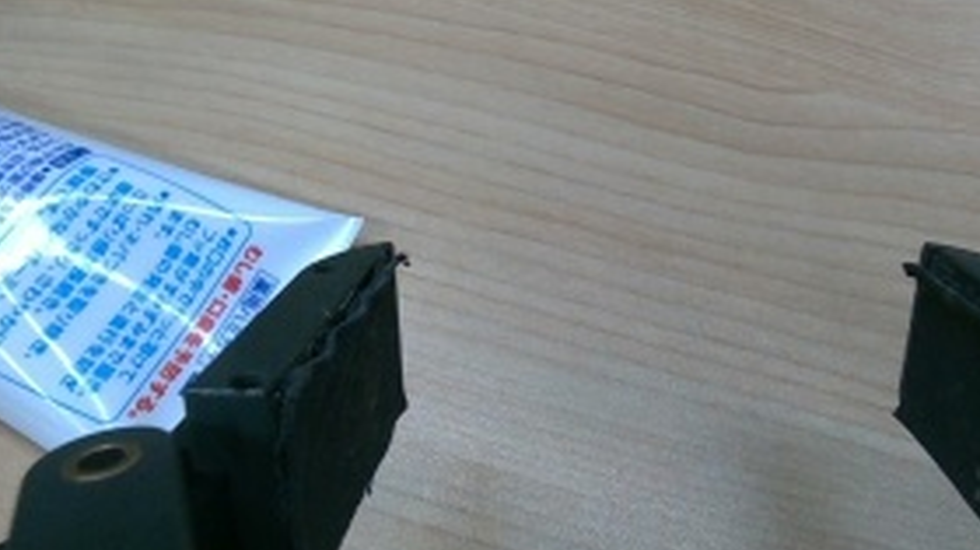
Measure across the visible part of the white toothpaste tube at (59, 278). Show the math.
Physical span ≈ 5.0 cm
Edge pixels: (13, 426), (102, 145)
Apparent span = √((102 - 13)² + (426 - 145)²) = 295 px
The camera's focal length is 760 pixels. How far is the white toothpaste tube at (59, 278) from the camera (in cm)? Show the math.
Depth = focal length × physical span / apparent span = 760 × 5.0 / 295 = 12.9 cm
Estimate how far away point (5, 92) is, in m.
0.17
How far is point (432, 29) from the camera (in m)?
0.18
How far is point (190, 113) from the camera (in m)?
0.17
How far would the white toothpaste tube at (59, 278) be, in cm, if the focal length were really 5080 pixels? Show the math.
Depth = focal length × physical span / apparent span = 5080 × 5.0 / 295 = 86.1 cm
